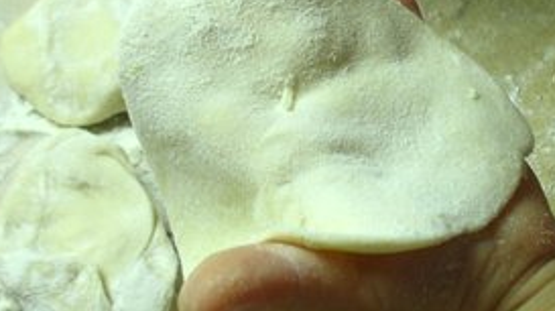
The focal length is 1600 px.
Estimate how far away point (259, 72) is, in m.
0.375
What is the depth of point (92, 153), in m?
0.462
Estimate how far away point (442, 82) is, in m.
0.388
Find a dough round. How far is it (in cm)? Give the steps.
Location: (307, 104)
Opposite edges: (129, 15), (503, 202)
Apparent size = sqrt((503 - 129)**2 + (202 - 15)**2) = 418 px
Actual size ~ 9.8 cm
Depth = focal length * actual size / apparent size = 1600 * 9.8 / 418 = 37.5 cm
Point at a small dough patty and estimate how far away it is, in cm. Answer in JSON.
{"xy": [84, 249], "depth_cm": 44.5}
